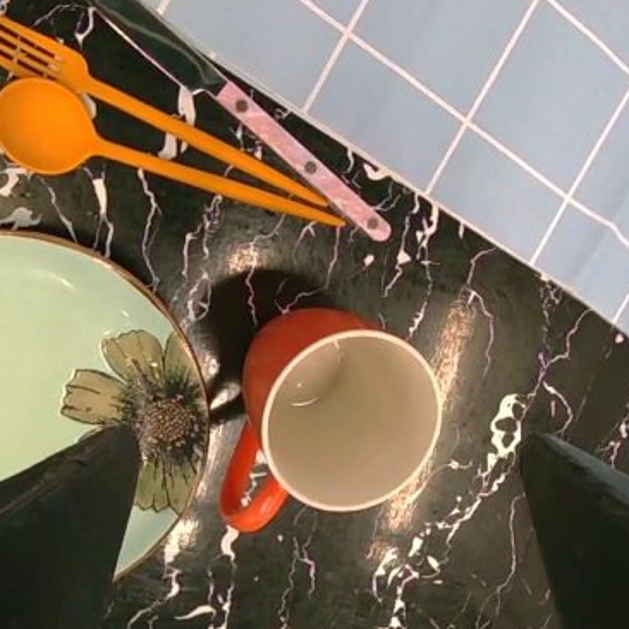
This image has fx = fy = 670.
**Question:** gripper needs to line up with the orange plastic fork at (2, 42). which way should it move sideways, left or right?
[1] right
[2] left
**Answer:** 2

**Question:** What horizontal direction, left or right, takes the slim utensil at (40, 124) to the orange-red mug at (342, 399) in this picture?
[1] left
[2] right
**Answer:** 2

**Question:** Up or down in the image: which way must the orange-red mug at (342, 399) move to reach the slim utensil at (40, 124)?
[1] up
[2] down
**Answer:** 1

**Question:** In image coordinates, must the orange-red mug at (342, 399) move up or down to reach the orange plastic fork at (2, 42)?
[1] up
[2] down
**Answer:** 1

